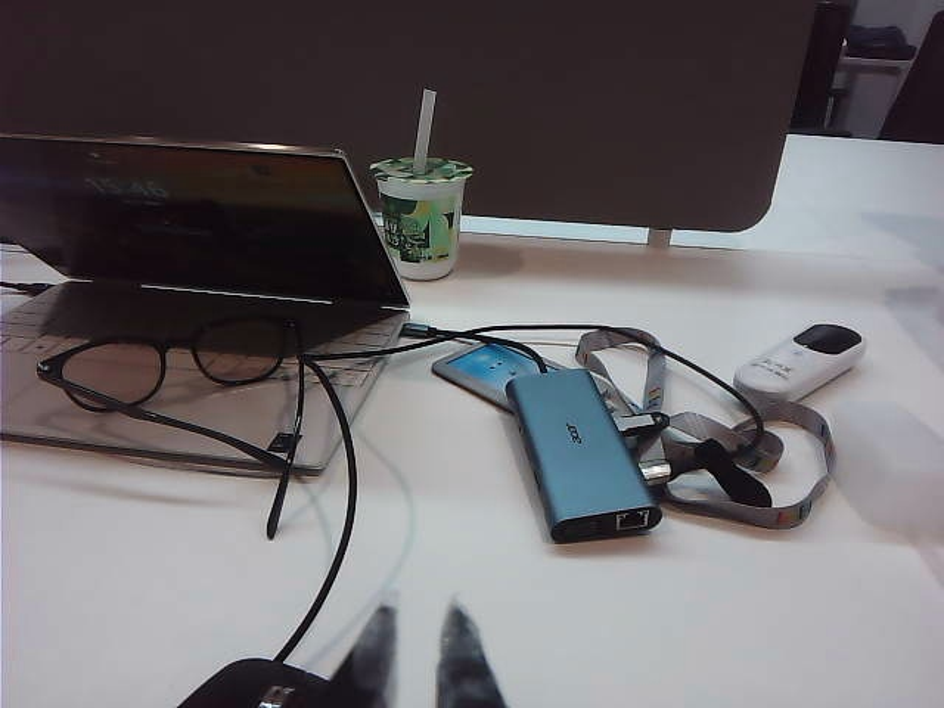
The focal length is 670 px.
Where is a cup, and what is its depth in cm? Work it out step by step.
Pixel: (421, 205)
Opposite edges: (421, 173), (421, 279)
Size in pixels = 279 − 173 = 106 px
Physical size ≈ 9.5 cm
Distance = focal length × physical size / size in pixels = 670 × 9.5 / 106 = 60.0 cm
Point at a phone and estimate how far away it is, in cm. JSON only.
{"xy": [483, 369], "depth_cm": 46.8}
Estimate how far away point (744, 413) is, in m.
0.433
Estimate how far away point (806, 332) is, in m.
0.496
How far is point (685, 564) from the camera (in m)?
0.319
